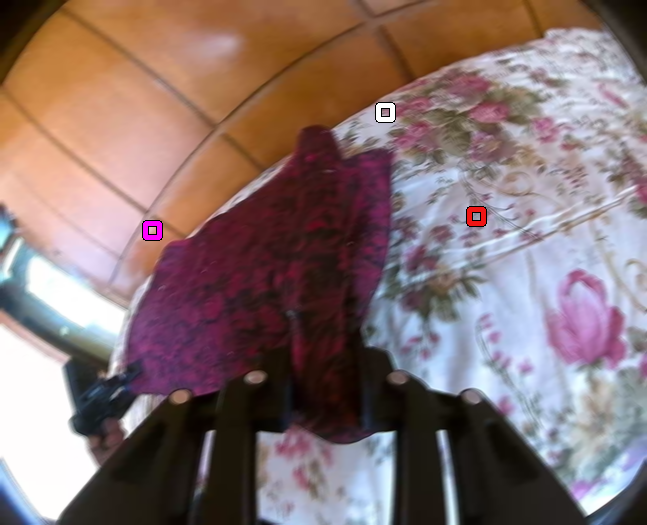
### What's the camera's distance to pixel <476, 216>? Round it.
~17 cm.

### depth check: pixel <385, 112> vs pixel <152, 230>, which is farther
Pixel <152, 230>.

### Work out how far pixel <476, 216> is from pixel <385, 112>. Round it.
~25 cm.

